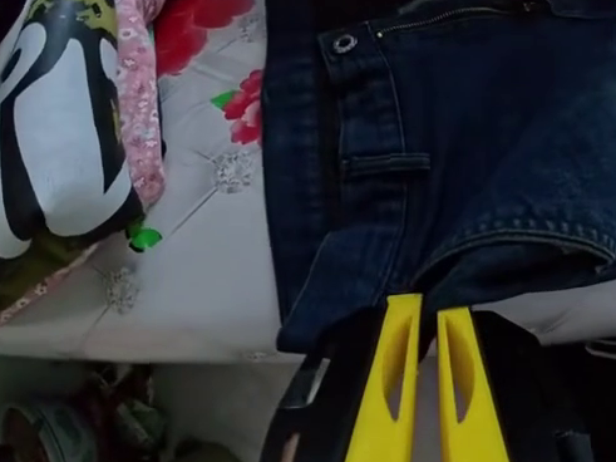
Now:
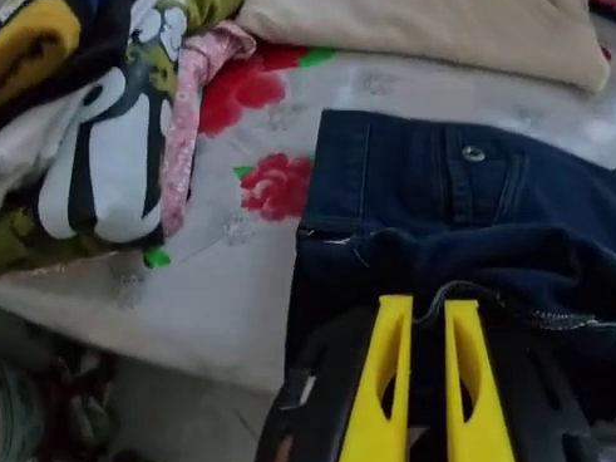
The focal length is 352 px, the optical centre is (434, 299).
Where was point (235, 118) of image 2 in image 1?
[199, 45]
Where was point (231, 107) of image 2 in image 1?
[192, 34]
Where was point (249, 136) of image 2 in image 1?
[221, 58]
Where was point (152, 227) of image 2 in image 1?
[122, 200]
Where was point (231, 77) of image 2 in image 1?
[184, 2]
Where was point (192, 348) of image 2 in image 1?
[217, 333]
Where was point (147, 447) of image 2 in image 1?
[202, 429]
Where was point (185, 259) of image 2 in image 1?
[177, 227]
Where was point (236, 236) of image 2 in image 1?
[235, 180]
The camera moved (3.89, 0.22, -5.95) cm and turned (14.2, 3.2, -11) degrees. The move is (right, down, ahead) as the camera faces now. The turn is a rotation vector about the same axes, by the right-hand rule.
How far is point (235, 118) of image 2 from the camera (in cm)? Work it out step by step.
Match in image 1: (199, 45)
Lens distortion: too large to triangulate
Depth ≈ 29.2 cm
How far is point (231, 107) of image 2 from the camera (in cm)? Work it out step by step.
Match in image 1: (192, 34)
Lens distortion: too large to triangulate
Depth ≈ 29.4 cm
